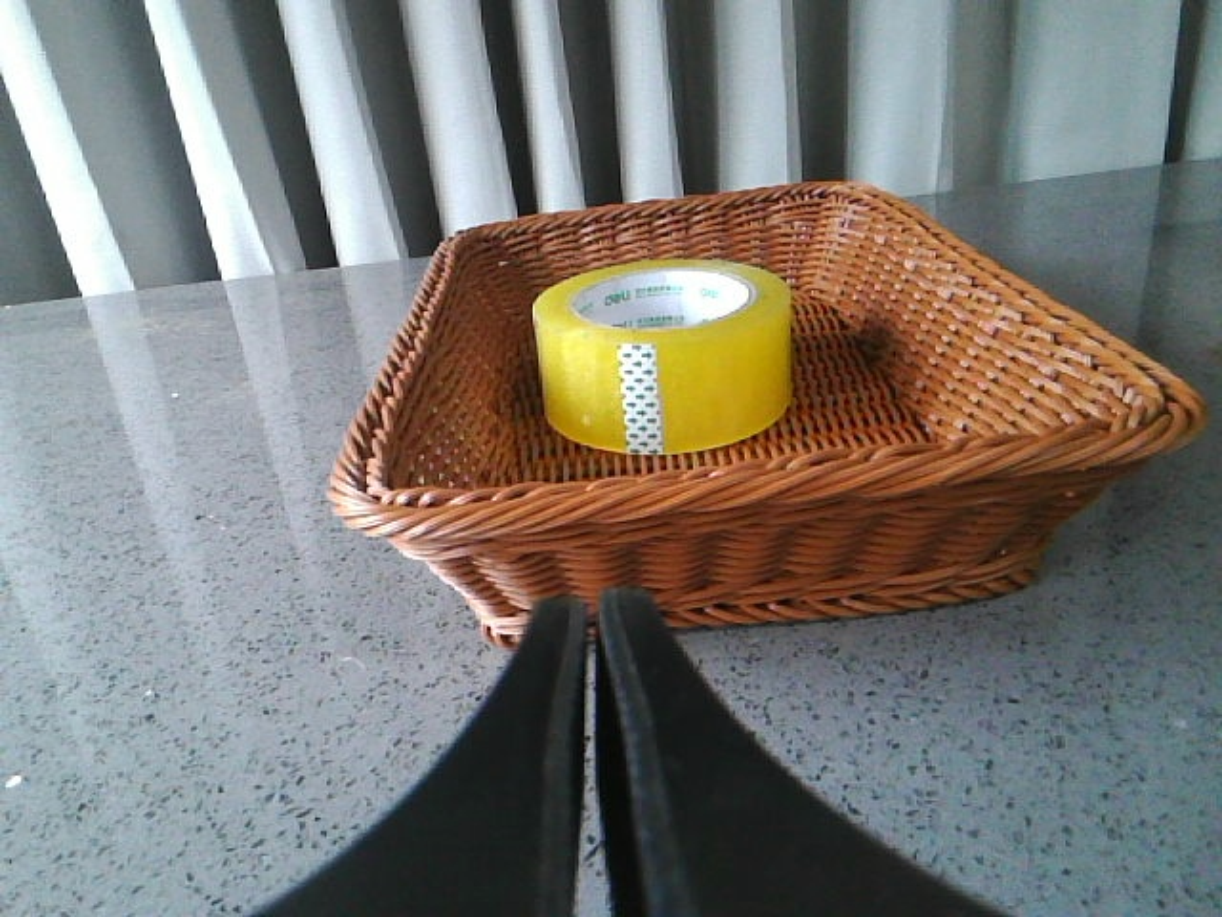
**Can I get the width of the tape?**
~10.6 centimeters

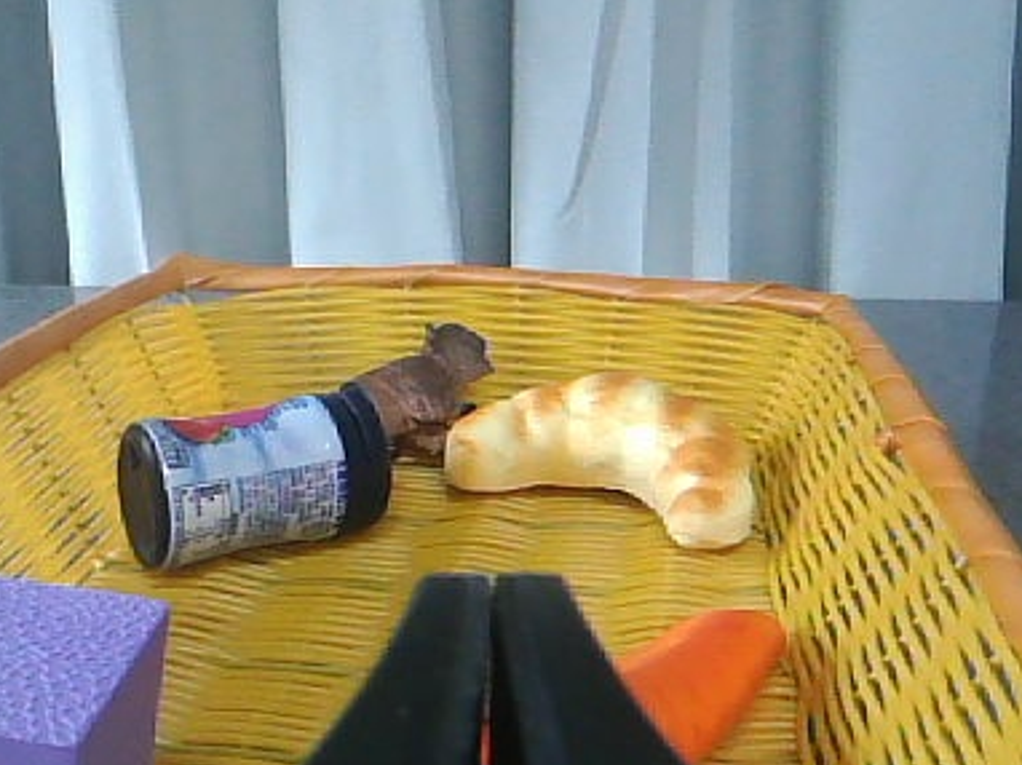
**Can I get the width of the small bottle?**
~4.2 centimeters

